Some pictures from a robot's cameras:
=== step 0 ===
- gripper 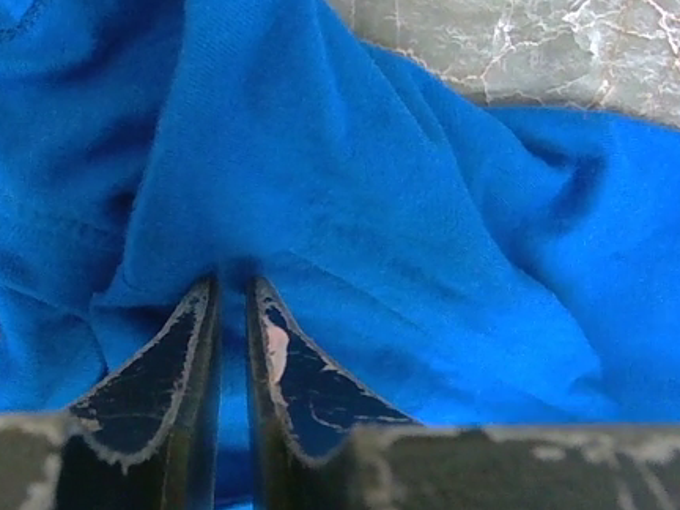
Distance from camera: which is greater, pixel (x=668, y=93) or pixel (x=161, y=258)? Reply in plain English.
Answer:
Pixel (x=668, y=93) is further away.
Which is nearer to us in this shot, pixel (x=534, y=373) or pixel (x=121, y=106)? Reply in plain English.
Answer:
Pixel (x=121, y=106) is the nearer one.
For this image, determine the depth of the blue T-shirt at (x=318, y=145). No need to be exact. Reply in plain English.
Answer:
5 inches from the camera.
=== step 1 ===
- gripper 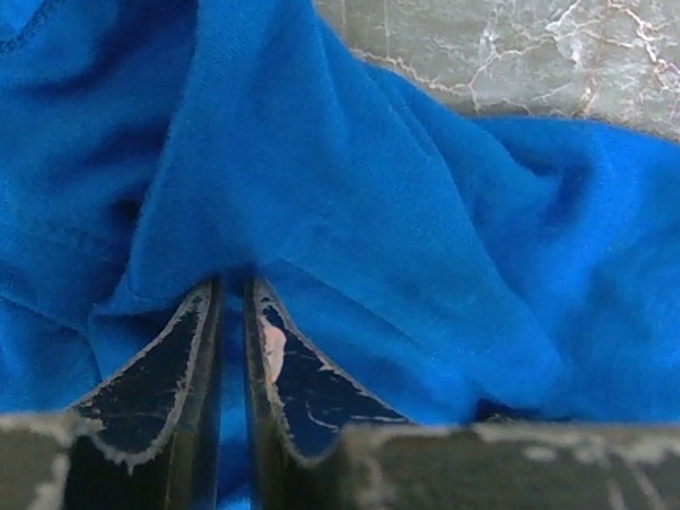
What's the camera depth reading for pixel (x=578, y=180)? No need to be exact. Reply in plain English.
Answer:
7 inches from the camera.
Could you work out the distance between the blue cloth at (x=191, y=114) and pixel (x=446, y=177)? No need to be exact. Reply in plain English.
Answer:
That's roughly 2 inches.
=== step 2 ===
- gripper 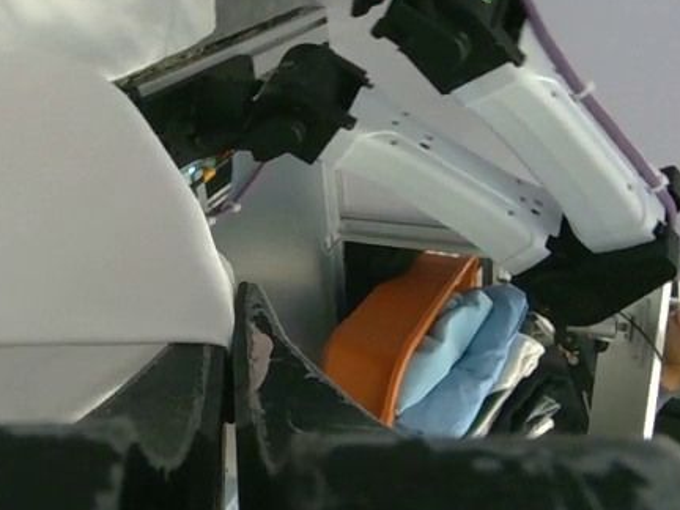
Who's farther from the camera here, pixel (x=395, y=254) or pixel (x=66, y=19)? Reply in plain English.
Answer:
The more distant is pixel (x=395, y=254).
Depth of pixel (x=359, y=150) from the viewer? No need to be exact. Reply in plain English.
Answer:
The depth is 21 inches.
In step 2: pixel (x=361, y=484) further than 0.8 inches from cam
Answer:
Yes.
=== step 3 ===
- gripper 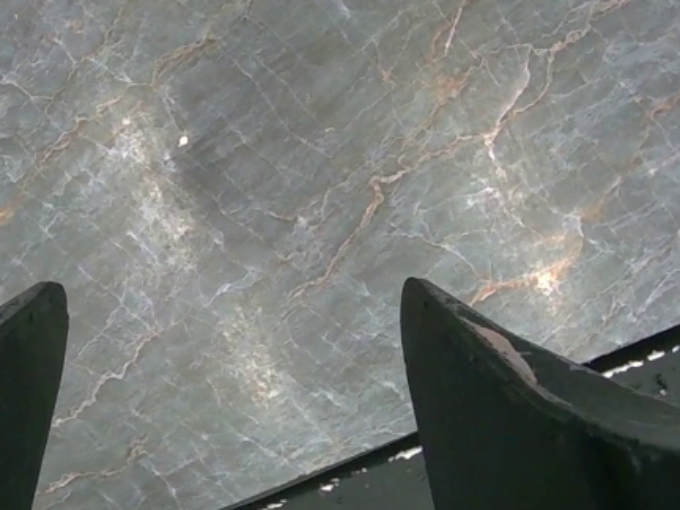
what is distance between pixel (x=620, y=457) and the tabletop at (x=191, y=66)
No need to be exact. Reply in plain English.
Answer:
approx 9 inches
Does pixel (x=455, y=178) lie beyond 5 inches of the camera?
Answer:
Yes.
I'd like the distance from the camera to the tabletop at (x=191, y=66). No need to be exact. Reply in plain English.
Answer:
Estimated at 10 inches.
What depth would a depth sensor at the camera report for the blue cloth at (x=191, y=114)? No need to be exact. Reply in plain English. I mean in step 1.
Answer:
5 inches from the camera.
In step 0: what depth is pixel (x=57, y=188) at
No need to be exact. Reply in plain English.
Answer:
Looks like 5 inches.
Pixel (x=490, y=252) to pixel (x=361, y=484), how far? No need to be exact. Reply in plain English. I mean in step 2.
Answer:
The distance is about 22 inches.
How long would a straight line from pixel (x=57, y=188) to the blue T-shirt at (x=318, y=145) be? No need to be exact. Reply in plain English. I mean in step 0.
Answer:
My estimate is 2 inches.
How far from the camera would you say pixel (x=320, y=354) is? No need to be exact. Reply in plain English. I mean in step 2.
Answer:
I'd say 37 inches.
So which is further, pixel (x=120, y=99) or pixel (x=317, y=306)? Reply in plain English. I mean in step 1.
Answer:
Pixel (x=317, y=306) is the farther one.
